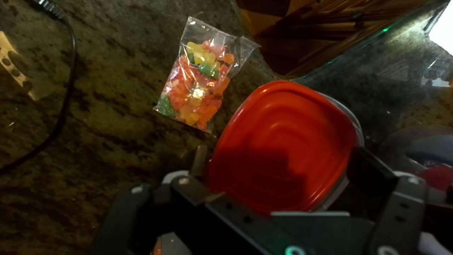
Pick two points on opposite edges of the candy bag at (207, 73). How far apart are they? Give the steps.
Actual size ≈ 12.6 cm
Edges: (188, 125), (223, 32)
Apparent size = √((223 - 188)² + (125 - 32)²) = 99 px
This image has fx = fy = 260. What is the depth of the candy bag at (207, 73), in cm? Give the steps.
Distance = focal length × actual size / apparent size = 260 × 12.6 / 99 = 33.1 cm
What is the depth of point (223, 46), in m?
0.318
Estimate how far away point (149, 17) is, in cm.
31.4
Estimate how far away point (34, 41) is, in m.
0.305
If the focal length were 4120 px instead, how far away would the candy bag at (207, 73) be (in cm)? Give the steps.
Distance = focal length × actual size / apparent size = 4120 × 12.6 / 99 = 524.4 cm
